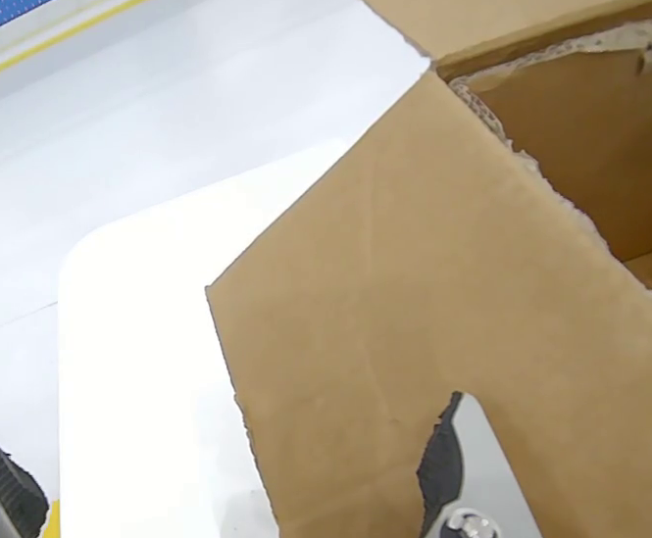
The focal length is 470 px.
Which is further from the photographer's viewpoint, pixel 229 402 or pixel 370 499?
pixel 229 402

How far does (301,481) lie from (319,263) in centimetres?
7.8

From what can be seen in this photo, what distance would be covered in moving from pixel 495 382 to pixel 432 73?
113mm

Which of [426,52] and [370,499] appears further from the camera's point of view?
[426,52]

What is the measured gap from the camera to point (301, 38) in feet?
6.176

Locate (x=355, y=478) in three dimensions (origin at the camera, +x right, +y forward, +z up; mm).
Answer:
(11, 142, -64)

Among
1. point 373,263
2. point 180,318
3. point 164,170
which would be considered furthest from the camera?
point 164,170

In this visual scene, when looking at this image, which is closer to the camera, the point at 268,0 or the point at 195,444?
the point at 195,444

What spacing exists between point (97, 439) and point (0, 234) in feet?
5.052

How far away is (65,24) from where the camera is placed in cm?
234.9

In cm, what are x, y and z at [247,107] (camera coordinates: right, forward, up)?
(-26.2, 167.3, 53.1)

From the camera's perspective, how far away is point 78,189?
1539 millimetres

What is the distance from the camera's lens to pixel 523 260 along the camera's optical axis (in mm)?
140

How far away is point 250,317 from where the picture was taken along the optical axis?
19.1cm

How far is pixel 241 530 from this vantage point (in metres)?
0.233

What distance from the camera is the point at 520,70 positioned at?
19.3 cm

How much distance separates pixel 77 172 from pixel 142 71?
22.60 inches

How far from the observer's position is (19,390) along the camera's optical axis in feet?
3.502

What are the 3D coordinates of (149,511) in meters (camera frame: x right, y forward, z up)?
(-0.099, 0.240, -0.139)

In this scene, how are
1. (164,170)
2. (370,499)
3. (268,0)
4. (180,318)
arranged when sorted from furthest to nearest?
(268,0)
(164,170)
(180,318)
(370,499)

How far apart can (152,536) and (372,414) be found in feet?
0.569

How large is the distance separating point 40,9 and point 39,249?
1.599m

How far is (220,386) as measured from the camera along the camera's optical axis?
29.0 centimetres
